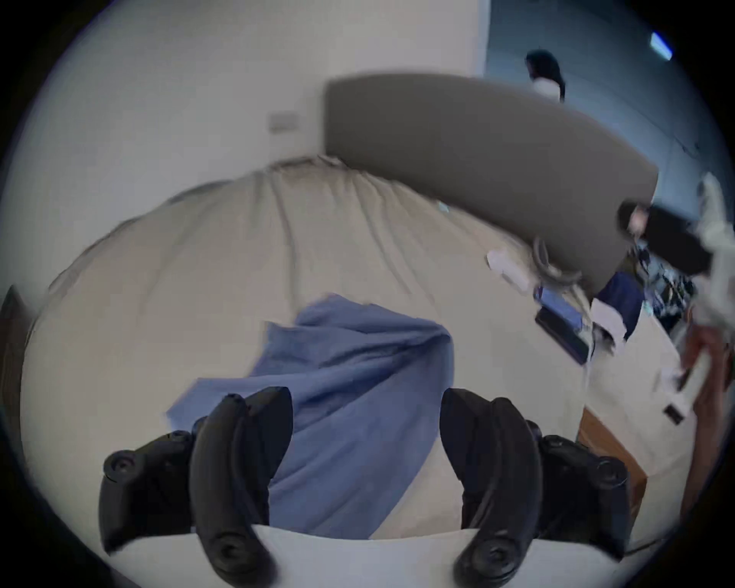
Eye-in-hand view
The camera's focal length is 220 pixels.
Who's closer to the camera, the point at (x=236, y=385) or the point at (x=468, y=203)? the point at (x=236, y=385)
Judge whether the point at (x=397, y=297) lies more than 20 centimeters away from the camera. yes
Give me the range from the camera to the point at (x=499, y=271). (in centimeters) 49.2 centimeters
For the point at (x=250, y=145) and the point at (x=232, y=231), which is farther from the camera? the point at (x=250, y=145)
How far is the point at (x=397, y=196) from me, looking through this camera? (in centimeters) 78.5 centimeters
